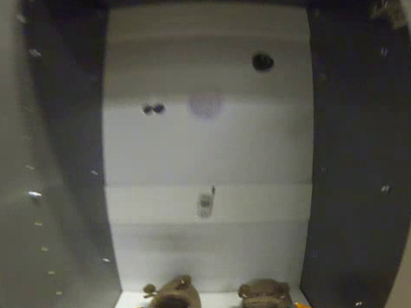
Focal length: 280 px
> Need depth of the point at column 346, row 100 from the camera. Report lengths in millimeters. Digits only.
333
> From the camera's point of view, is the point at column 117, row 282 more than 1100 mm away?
nope
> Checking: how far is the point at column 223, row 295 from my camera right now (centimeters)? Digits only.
45.4
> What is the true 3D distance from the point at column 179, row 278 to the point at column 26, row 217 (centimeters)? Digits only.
31.6
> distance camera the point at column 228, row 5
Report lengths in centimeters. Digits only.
45.7
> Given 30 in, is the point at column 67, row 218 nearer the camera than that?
yep
